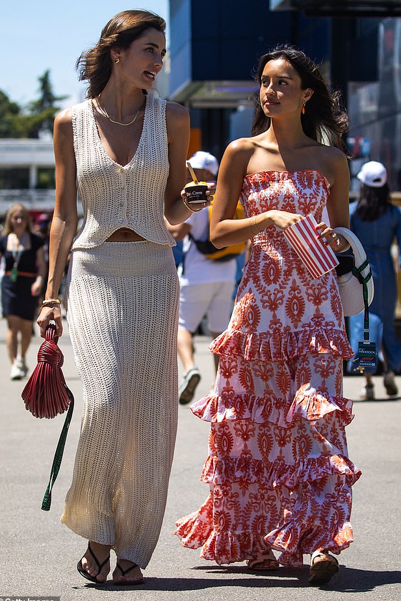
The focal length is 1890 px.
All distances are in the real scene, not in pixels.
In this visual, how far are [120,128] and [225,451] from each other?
4.61 feet

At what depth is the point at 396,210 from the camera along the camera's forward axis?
16.8 meters

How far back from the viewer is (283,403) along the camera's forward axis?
7755mm

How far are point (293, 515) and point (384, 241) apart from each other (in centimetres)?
962

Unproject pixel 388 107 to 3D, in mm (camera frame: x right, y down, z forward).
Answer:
(3170, -3247, 31715)

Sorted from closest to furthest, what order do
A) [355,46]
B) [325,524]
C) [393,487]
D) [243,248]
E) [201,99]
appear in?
[325,524] < [393,487] < [243,248] < [355,46] < [201,99]

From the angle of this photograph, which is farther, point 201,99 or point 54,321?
point 201,99

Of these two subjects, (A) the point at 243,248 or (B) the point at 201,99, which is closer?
(A) the point at 243,248

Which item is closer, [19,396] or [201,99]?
[19,396]

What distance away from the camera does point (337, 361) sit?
302 inches

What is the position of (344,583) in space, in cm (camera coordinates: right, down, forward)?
(57, 112, 748)

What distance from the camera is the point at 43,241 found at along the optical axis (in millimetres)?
22189

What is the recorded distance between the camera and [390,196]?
1690 cm

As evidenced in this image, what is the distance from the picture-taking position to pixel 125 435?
24.2ft

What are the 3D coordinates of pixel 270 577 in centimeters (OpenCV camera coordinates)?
(28, 112, 762)

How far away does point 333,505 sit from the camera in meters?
7.37

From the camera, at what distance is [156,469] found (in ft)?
24.6

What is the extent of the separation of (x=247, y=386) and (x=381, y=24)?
24.3 meters

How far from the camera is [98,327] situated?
7.40 metres

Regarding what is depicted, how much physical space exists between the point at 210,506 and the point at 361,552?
0.89m

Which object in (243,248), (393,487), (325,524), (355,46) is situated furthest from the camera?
(355,46)

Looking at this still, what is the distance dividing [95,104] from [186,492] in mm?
3439

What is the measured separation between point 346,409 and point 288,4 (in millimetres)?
17140
